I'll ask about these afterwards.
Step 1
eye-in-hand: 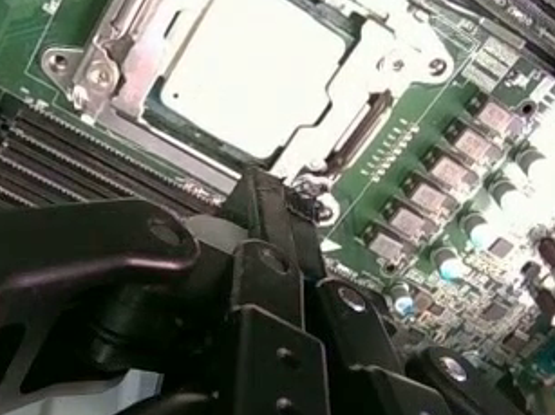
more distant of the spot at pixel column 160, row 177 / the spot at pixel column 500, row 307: spot at pixel column 500, row 307
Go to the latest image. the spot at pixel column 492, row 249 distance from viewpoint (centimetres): 24.5
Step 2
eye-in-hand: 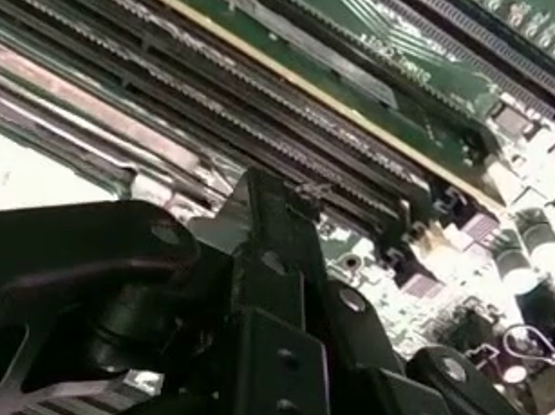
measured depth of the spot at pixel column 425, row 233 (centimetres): 16.6
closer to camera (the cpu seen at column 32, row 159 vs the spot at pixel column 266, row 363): spot at pixel column 266, row 363
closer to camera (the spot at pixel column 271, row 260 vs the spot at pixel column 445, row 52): spot at pixel column 271, row 260
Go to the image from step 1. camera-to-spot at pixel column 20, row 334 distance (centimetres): 8.8
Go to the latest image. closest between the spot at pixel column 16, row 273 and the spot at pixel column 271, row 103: spot at pixel column 16, row 273
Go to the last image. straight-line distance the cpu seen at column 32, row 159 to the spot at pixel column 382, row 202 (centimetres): 8.3
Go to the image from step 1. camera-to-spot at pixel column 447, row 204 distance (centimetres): 23.6
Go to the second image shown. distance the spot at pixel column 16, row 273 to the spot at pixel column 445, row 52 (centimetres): 10.7
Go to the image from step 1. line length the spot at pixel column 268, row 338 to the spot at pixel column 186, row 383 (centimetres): 2.0
